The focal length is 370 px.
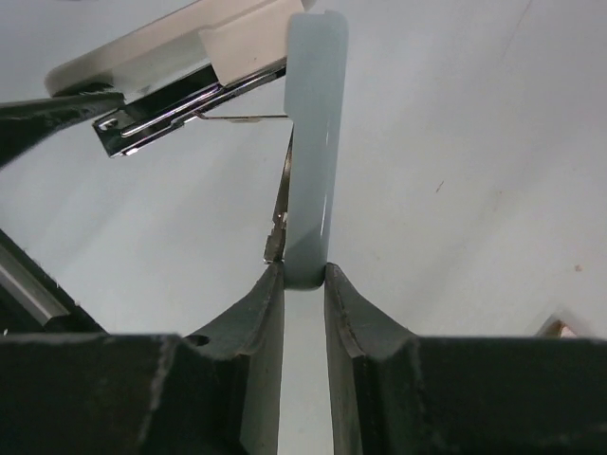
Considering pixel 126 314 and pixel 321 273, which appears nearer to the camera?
pixel 321 273

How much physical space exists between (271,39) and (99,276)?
238 mm

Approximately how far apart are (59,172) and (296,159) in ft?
0.862

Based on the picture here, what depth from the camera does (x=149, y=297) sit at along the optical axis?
0.275m

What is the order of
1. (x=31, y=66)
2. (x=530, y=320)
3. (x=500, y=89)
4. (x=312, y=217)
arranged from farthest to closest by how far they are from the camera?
1. (x=31, y=66)
2. (x=500, y=89)
3. (x=530, y=320)
4. (x=312, y=217)

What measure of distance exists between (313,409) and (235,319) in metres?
0.193

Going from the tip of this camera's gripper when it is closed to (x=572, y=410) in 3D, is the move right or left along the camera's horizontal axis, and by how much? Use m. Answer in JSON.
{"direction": "right", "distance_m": 0.023}

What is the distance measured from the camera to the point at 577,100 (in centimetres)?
25.6

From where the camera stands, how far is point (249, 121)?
281 mm

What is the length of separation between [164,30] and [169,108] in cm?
2.6

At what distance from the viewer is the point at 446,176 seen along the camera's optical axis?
0.854 ft

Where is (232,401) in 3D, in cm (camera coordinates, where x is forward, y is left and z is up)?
(5.3, 1.1, -2.4)

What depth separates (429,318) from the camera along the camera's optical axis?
0.250 m

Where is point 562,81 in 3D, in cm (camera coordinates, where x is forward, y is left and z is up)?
(25.9, -18.0, 10.5)

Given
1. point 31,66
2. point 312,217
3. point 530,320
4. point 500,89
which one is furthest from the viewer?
point 31,66

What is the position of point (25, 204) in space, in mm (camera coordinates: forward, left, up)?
(296, 228, 21)

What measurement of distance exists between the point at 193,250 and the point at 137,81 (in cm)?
15.8

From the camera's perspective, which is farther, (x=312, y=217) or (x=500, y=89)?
(x=500, y=89)

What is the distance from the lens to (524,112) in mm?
260

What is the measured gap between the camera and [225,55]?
0.122 meters

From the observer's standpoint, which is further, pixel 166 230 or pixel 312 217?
pixel 166 230

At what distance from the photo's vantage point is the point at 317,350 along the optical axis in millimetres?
256

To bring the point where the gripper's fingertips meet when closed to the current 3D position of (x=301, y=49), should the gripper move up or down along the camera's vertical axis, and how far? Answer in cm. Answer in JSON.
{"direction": "up", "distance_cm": 7.5}

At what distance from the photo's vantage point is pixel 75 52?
0.308 m

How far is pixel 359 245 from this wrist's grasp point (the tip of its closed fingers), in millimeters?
118

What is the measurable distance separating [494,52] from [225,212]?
22.9 centimetres

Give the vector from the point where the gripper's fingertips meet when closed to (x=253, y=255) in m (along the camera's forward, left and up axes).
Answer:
(0.119, 0.038, -0.002)
